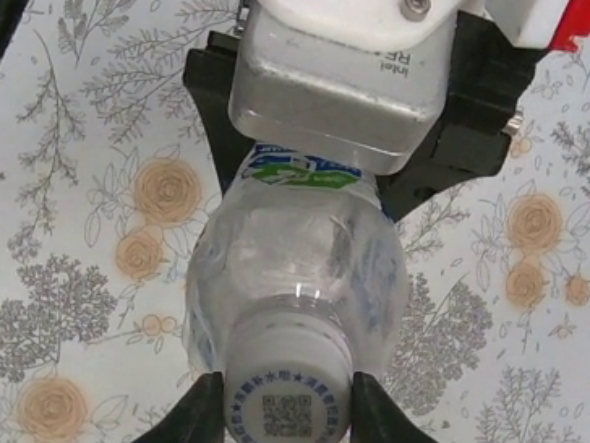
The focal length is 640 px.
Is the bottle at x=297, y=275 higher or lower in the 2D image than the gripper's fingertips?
higher
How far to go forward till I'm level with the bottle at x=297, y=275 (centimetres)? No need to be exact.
3 cm
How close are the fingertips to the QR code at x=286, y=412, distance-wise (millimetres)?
10 mm
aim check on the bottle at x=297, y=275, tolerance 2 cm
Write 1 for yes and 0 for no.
1
